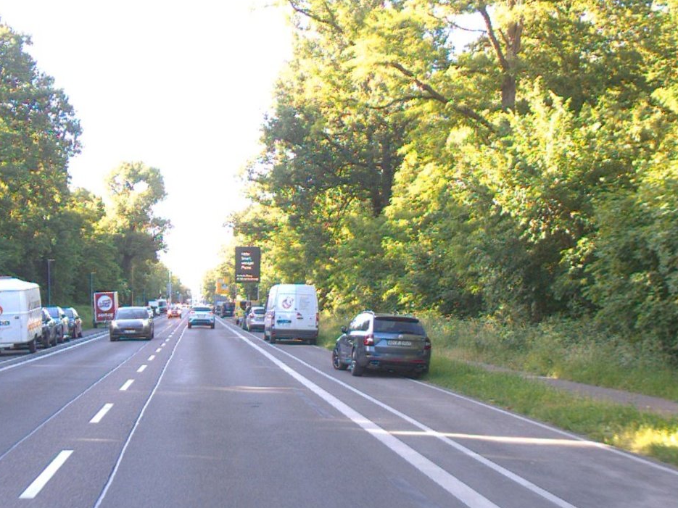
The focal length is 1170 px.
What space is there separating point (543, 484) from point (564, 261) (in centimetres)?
2406

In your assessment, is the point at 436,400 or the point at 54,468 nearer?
the point at 54,468

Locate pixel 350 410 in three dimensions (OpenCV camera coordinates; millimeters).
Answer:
(170, 2209, 17311)

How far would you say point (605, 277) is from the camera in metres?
28.0

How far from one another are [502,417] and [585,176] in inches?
705

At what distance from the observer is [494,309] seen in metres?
42.8

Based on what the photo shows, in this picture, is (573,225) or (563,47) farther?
(563,47)

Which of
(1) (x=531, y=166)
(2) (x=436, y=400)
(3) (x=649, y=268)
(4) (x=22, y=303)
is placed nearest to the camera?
(2) (x=436, y=400)

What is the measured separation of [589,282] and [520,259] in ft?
7.87

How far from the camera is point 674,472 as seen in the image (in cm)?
1165

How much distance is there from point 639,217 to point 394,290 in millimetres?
32664

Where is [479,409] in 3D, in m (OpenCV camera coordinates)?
(2.15, 2.29, 18.21)

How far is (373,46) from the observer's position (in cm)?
3755

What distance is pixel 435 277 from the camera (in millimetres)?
50080

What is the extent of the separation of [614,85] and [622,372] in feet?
59.9

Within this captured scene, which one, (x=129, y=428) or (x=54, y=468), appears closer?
(x=54, y=468)

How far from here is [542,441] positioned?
13.9m

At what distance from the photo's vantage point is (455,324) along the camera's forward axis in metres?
45.7

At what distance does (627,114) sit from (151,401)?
875 inches

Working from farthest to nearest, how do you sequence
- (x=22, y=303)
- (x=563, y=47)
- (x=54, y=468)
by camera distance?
(x=563, y=47) > (x=22, y=303) > (x=54, y=468)

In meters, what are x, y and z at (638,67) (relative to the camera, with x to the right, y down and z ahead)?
(10.38, -6.17, 42.19)

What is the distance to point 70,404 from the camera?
17.7m

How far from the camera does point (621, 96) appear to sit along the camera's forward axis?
139ft
